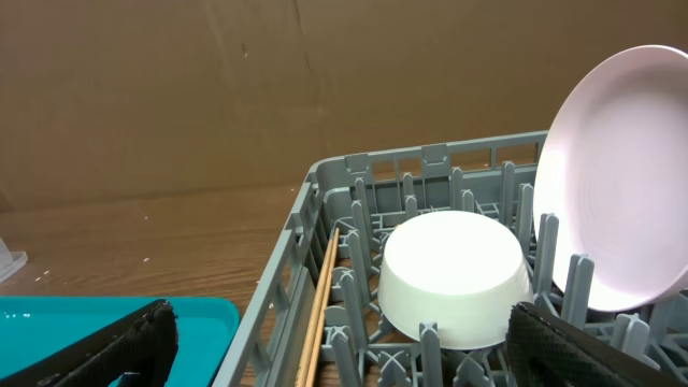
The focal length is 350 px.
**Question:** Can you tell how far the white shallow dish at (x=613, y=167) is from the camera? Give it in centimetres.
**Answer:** about 26.1 centimetres

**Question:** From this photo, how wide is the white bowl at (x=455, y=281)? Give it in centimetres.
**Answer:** about 10.2 centimetres

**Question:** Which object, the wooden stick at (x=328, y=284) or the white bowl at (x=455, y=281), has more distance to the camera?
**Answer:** the wooden stick

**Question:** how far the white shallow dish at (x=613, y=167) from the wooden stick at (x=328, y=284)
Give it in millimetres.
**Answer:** about 263 millimetres

